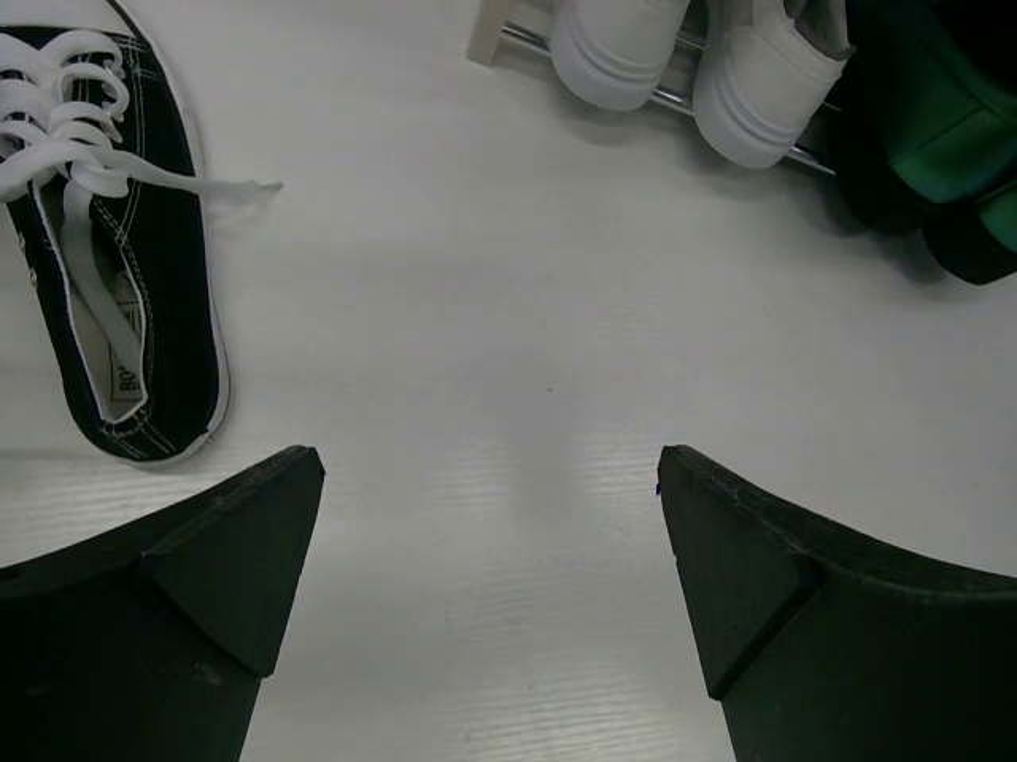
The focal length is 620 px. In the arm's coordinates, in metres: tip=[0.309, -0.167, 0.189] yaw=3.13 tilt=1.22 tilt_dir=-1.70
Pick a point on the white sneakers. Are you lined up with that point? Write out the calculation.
White sneakers: at (620, 48)
Where the gripper would land, going straight down: (396, 529)
Gap right in the picture ≈ 0.098 m
Gap up in the picture ≈ 0.255 m
Picture right, in the arm's axes = (cos(yaw), sin(yaw)) = (cos(3.13), sin(3.13)) = (-1.000, 0.012)
Picture up, in the arm's axes = (-sin(yaw), cos(yaw)) = (-0.012, -1.000)
Move = gap right * picture right + gap up * picture up = 0.098 * (-1.000, 0.012) + 0.255 * (-0.012, -1.000) = (-0.101, -0.254) m
Target = tip + move = (0.309, -0.167) + (-0.101, -0.254) = (0.208, -0.421) m
Distance to move = sqrt((-0.101)^2 + (-0.254)^2) = 0.273 m
Lined up (within 0.02 m)? 0.273 >= 0.02, so no
